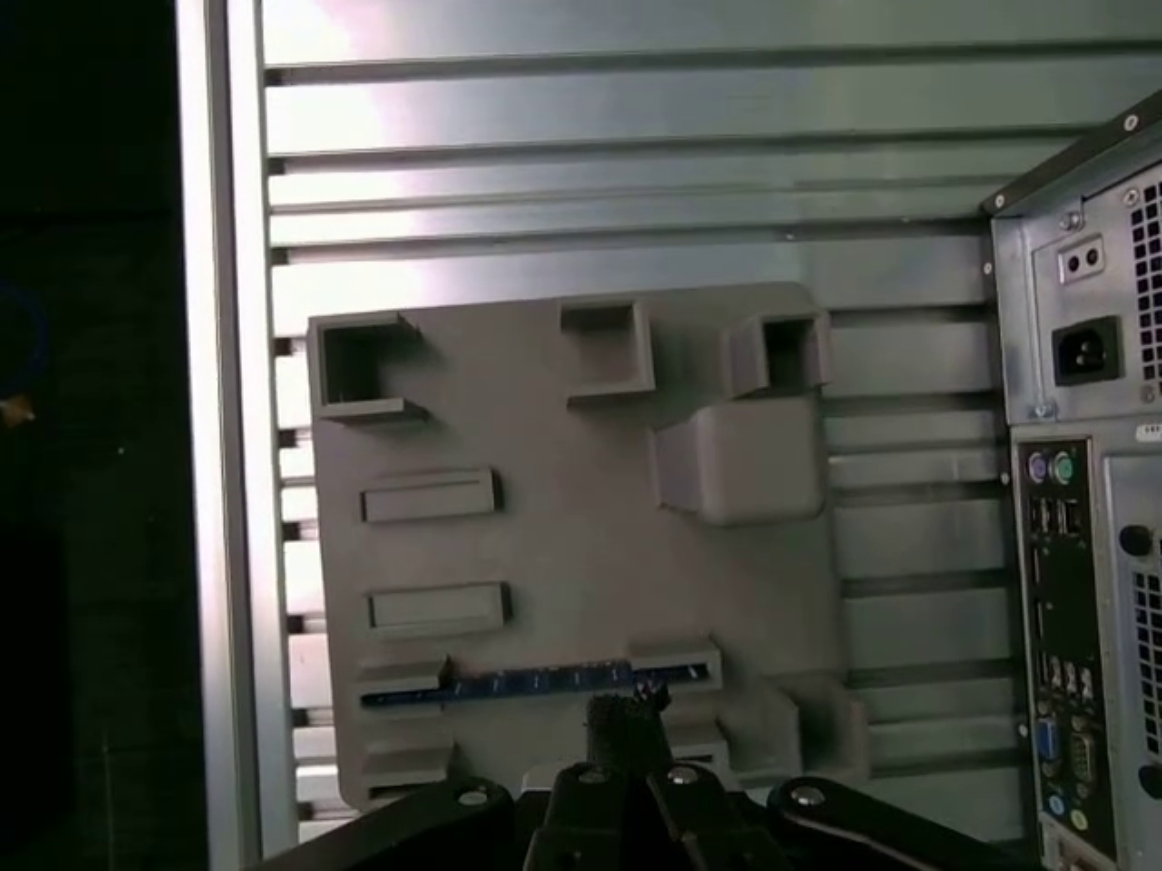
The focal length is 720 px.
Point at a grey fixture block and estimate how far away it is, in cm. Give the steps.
Pixel: (739, 463)
Opposite edges: (734, 403), (743, 523)
Apparent size = √((743 - 734)² + (523 - 403)²) = 120 px
Real size ≈ 2.8 cm
Depth = focal length · real size / apparent size = 720 · 2.8 / 120 = 16.8 cm
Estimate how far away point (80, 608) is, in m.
1.088
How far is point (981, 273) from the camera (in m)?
0.319
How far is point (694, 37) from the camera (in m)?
0.319
